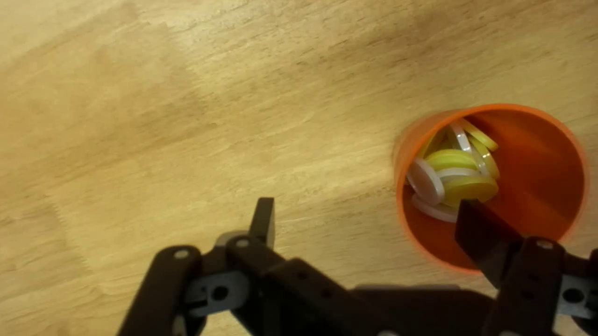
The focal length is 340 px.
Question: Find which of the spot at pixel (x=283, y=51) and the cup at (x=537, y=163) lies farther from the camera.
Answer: The spot at pixel (x=283, y=51)

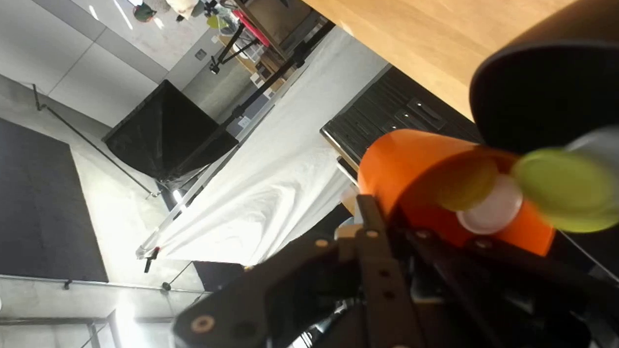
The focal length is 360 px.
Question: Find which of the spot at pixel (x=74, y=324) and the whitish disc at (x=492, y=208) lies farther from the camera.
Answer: The spot at pixel (x=74, y=324)

